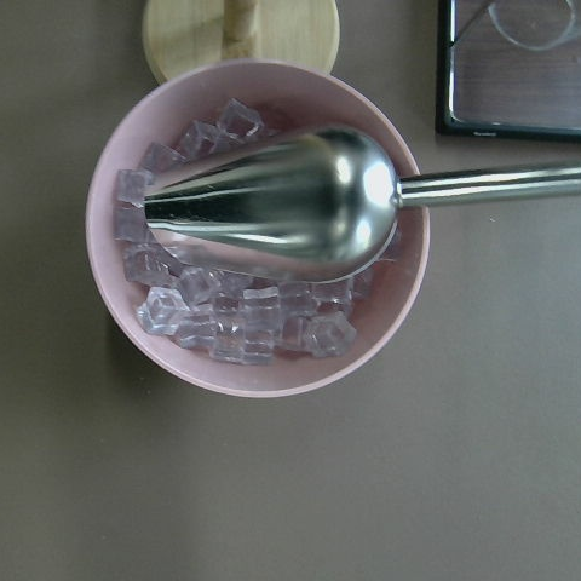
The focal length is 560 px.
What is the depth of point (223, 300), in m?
0.36
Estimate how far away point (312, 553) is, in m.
0.40
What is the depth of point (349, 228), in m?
0.31
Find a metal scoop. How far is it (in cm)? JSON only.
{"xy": [299, 206], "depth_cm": 31.1}
